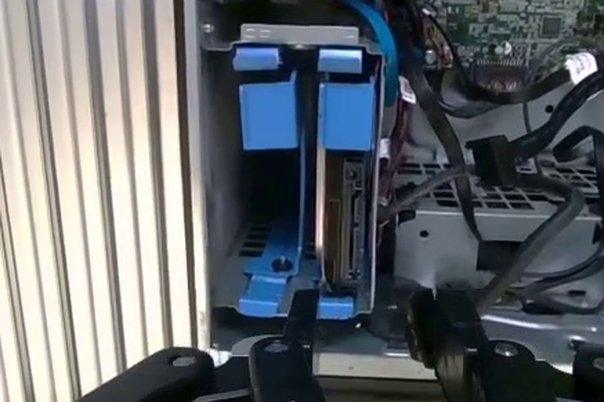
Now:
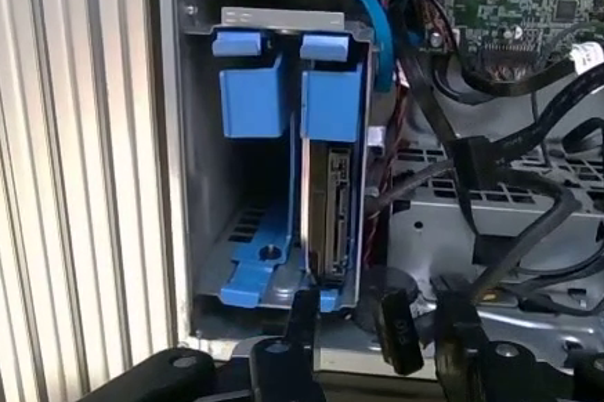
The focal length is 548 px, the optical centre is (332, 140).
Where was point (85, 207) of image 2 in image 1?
[81, 233]
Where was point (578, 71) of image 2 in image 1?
[573, 79]
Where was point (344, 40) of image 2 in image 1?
[358, 53]
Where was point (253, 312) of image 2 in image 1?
[271, 322]
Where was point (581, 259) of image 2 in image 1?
[580, 260]
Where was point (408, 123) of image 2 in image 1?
[407, 138]
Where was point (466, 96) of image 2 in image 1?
[461, 109]
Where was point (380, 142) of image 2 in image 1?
[386, 154]
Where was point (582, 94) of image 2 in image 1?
[584, 98]
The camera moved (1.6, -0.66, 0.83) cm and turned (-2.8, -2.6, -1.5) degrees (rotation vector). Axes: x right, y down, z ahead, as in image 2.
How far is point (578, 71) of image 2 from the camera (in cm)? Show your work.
Match in image 1: (573, 79)
Lens distortion: small
With the camera's turn undone = (573, 79) rotated by (2.8, 2.6, 1.5) degrees = (607, 57)
Disparity in x = 607 − 578 = 29 px
Pixels from centre = 607 − 332 = 275 px
Depth = (focal length × move right − pixels from centre × move ahead) ÷ disparity = (548 × 1.6 − 275 × 0.83) ÷ 29 = (876.8 − 228.25) ÷ 29 = 648.55 ÷ 29 = 22.4 cm
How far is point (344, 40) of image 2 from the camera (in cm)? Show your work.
Match in image 1: (358, 53)
Lens distortion: small
With the camera's turn undone = (358, 53) rotated by (2.8, 2.6, 1.5) degrees = (386, 26)
Disparity in x = 386 − 344 = 42 px
Pixels from centre = 386 − 332 = 54 px
Depth = (focal length × move right − pixels from centre × move ahead) ÷ disparity = (548 × 1.6 − 54 × 0.83) ÷ 42 = (876.8 − 44.82) ÷ 42 = 831.98 ÷ 42 = 19.8 cm
